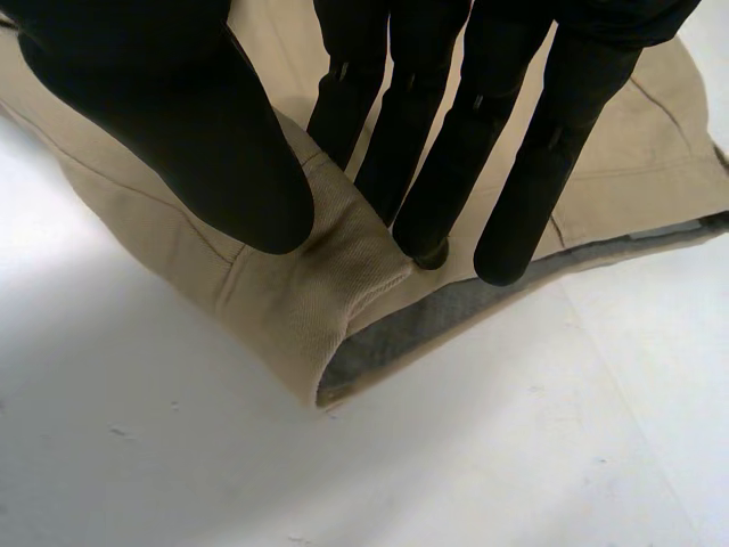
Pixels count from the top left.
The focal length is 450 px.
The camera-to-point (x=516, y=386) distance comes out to 20 centimeters.
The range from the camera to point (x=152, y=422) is 14 centimeters.
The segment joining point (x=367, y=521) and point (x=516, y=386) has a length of 9 centimeters.
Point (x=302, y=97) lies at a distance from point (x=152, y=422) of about 14 centimeters.
